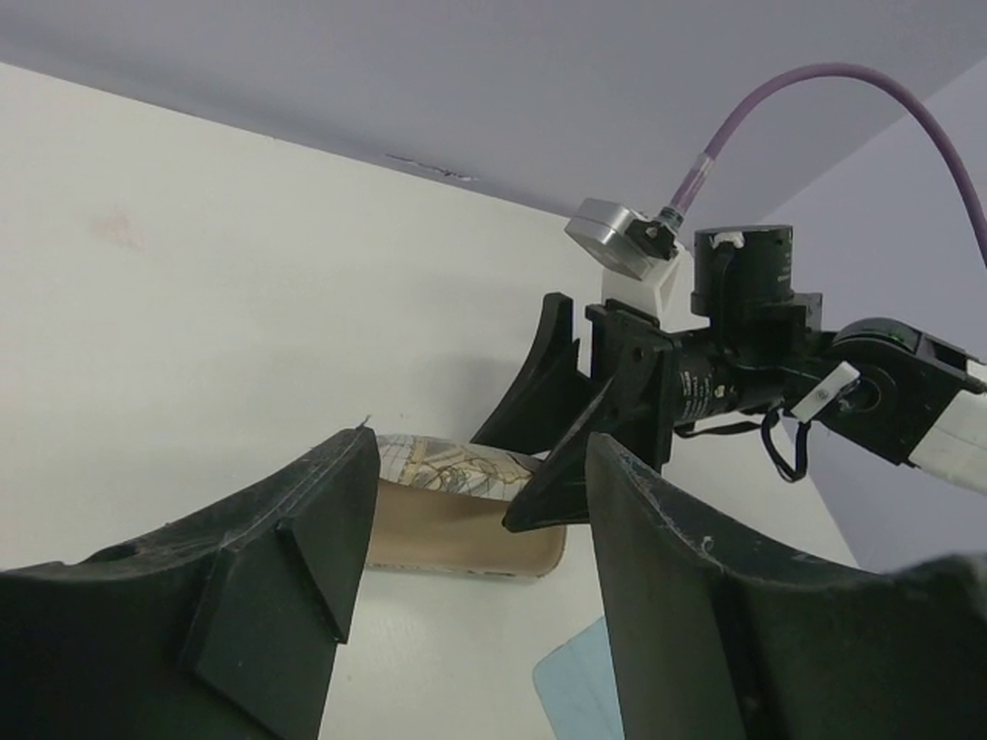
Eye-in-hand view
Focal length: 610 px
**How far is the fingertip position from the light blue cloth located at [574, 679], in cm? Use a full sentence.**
The straight-line distance between the gripper tips and the light blue cloth is 29.7 centimeters.

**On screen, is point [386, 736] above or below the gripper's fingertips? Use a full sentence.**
Point [386, 736] appears below the gripper's fingertips in the image.

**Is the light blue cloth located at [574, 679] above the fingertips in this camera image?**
No.

